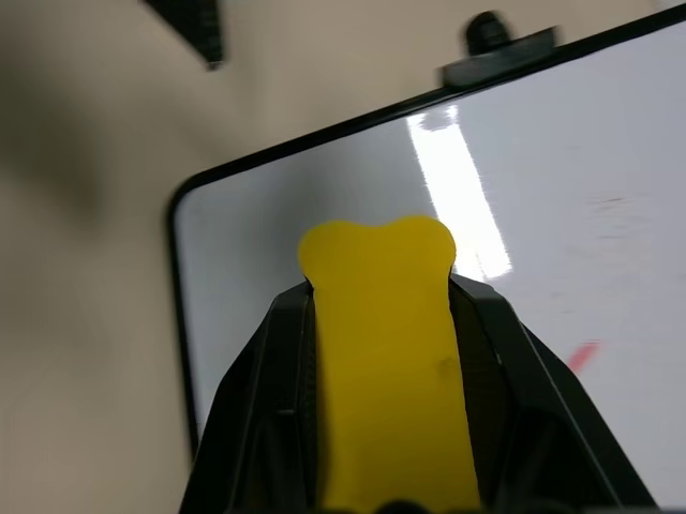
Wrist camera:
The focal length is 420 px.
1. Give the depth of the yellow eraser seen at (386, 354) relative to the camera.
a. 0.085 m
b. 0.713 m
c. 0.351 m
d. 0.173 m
a. 0.085 m
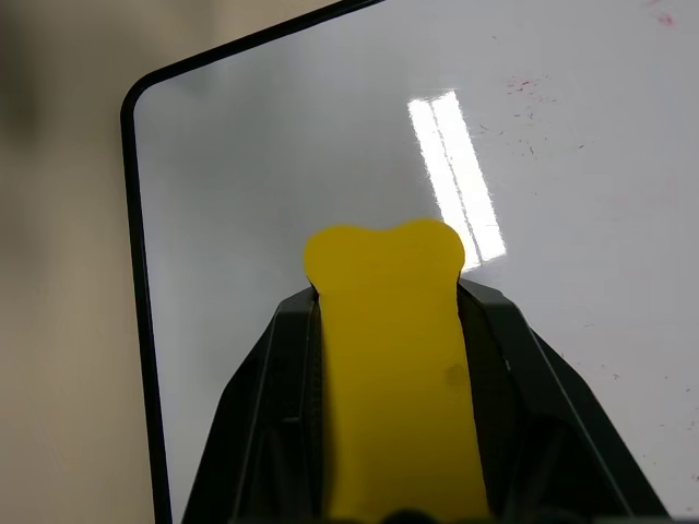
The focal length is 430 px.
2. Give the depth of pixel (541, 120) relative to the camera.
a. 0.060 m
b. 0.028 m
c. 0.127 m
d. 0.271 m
c. 0.127 m
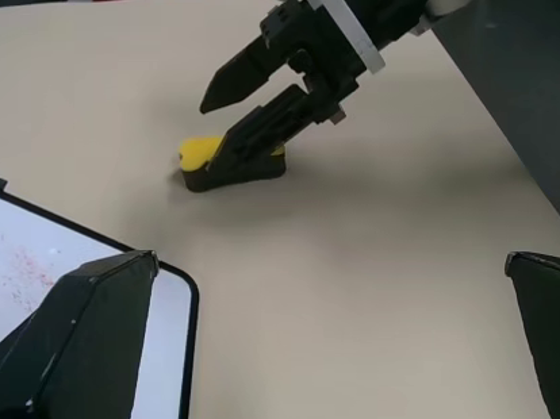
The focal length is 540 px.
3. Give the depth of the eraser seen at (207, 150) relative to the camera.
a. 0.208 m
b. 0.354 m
b. 0.354 m
